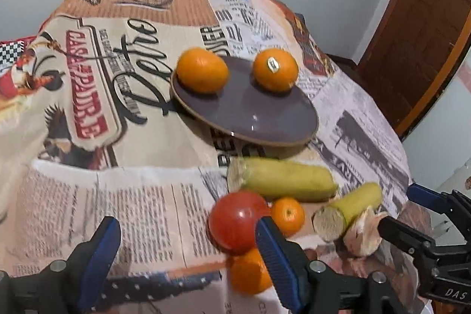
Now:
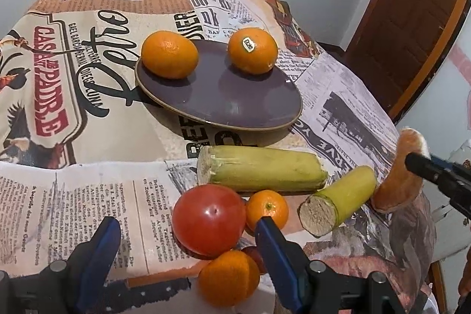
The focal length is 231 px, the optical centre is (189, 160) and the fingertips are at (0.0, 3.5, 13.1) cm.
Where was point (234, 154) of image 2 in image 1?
[261, 165]
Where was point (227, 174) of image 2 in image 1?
[255, 183]
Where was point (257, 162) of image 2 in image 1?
[279, 173]
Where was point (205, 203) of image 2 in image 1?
[238, 206]
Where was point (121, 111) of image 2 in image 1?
[158, 121]
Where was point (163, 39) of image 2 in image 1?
[198, 58]
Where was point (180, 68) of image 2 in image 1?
[211, 84]
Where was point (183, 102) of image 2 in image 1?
[213, 116]
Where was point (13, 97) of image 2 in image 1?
[49, 98]
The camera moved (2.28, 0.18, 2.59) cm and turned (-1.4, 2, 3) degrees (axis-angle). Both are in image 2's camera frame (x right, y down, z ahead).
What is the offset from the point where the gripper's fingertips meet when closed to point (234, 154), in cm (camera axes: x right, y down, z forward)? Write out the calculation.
Same point in image 1: (261, 165)
Lens distortion: too large to triangulate
Depth: about 17.0 cm
Right of the camera = (x - centre x) * depth / focal length = (234 - 189) * 17.0 / 231 = 3.3 cm
Down from the camera = (y - centre y) * depth / focal length = (154 - 160) * 17.0 / 231 = -0.4 cm
From the fingertips = (right, down, depth) - fingertips = (3.3, -0.4, 17.0) - (0.0, 3.5, 13.1) = (3.3, -3.9, 3.9) cm
Between the fingers? no
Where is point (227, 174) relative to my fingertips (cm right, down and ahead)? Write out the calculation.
Same point in image 1: (255, 183)
Lens distortion: too large to triangulate
Depth: about 16.5 cm
Right of the camera = (x - centre x) * depth / focal length = (227 - 189) * 16.5 / 231 = 2.7 cm
Down from the camera = (y - centre y) * depth / focal length = (174 - 160) * 16.5 / 231 = 1.0 cm
From the fingertips = (right, down, depth) - fingertips = (2.7, 1.0, 16.5) - (0.0, 3.5, 13.1) = (2.7, -2.5, 3.4) cm
Between the fingers? no
